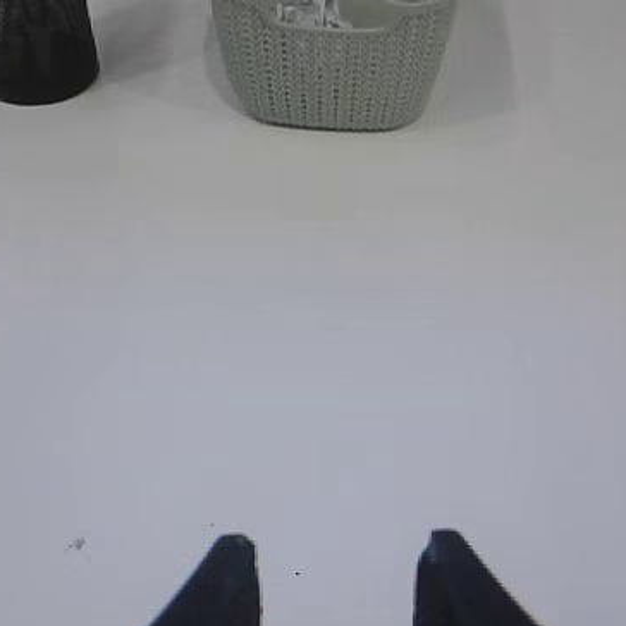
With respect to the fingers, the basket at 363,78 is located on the right.
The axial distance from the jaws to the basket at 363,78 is 43.7 cm.
